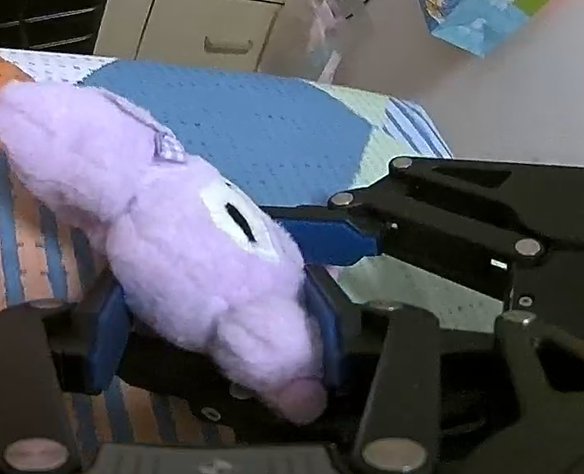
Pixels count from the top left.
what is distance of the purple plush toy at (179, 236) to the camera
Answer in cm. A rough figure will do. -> 13 cm.
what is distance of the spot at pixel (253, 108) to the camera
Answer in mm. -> 277 mm.
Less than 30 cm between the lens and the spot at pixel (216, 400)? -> Yes.
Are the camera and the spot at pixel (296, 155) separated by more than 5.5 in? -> Yes.
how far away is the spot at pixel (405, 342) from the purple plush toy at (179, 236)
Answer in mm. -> 59 mm.
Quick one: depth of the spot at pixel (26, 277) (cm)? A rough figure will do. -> 17 cm.
